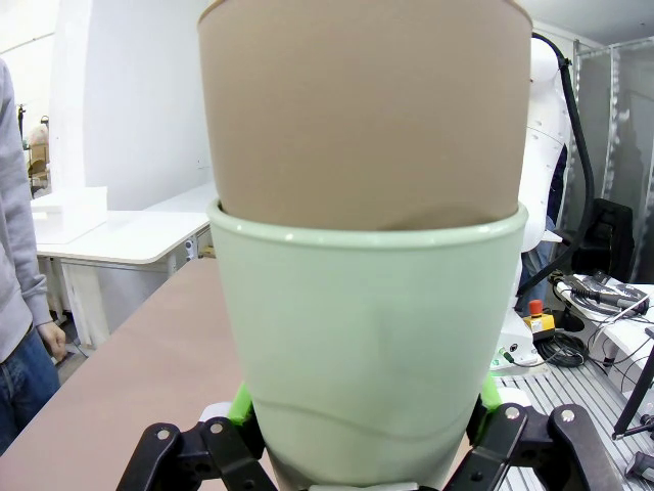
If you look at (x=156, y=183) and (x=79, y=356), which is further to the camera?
(x=156, y=183)

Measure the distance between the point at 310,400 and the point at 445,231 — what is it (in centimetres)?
4.8

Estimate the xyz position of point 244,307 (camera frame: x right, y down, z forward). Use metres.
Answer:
(-0.018, 0.012, 0.080)

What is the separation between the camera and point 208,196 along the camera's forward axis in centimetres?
241.4

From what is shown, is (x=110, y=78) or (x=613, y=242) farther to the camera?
(x=613, y=242)

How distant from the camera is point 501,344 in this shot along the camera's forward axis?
76.6 cm

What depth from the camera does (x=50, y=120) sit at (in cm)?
148.5

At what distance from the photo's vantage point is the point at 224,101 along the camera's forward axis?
0.067m

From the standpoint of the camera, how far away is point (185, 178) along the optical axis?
2.945m

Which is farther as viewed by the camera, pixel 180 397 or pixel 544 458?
pixel 180 397

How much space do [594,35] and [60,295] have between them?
532.1 cm

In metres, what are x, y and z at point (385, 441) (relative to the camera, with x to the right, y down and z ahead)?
(0.014, 0.046, 0.082)

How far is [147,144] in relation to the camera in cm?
223.7

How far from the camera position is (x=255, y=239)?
0.069 m

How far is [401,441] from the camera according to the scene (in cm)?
8.3

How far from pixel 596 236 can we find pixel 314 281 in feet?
10.319

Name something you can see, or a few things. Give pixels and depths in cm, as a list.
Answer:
- bottom mint cup [368,339]: 7.1 cm
